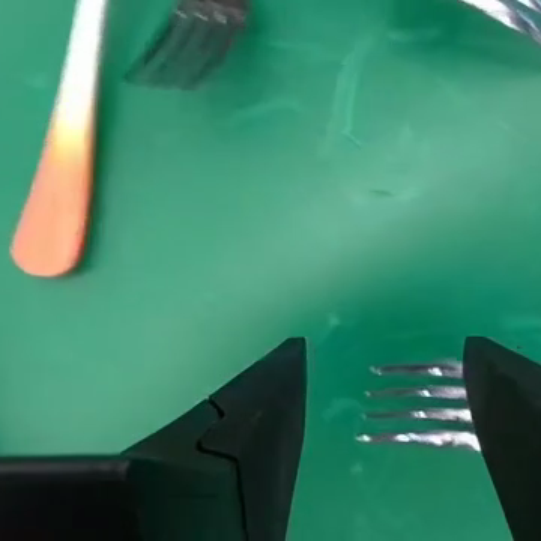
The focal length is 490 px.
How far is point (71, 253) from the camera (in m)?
0.16
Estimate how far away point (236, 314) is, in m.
0.16
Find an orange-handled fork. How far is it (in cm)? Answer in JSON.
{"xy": [51, 230], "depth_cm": 16.1}
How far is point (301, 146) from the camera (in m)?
0.16
